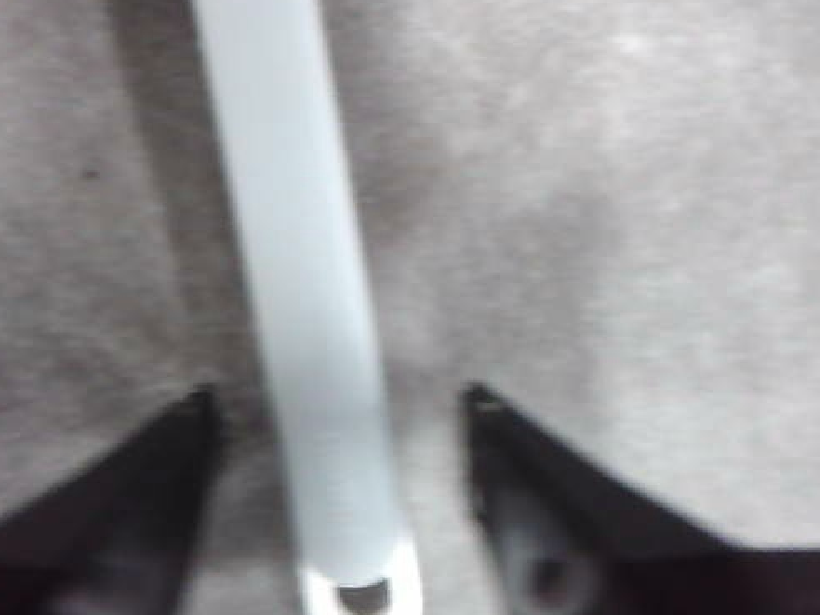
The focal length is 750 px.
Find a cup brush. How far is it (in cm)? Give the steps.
Pixel: (295, 274)
Edge pixels: (242, 262), (360, 240)
Size in the image = √((360 − 242)² + (262 − 240)²) = 120 px
True size ≈ 1.9 cm
Depth = focal length × true size / size in the image = 750 × 1.9 / 120 = 11.9 cm
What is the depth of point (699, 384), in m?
0.143
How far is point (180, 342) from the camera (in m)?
0.135
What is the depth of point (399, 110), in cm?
13.8
